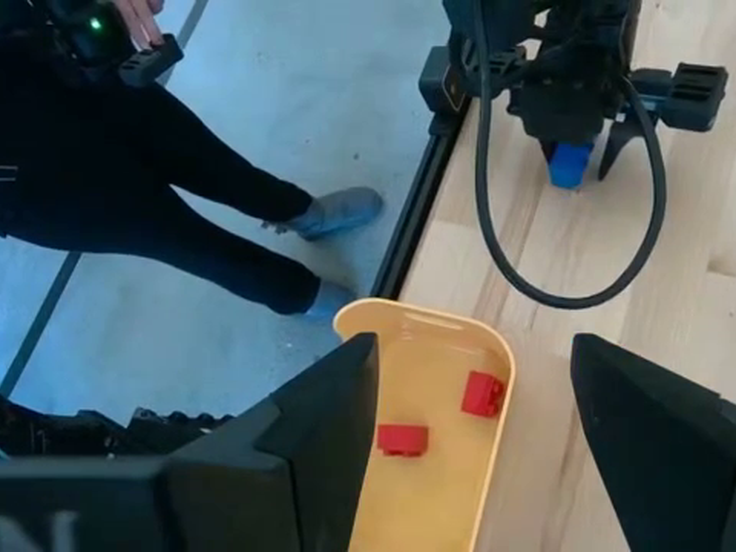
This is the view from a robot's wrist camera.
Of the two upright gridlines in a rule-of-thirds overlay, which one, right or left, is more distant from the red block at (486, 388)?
Left

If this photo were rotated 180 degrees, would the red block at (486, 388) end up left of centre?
Yes

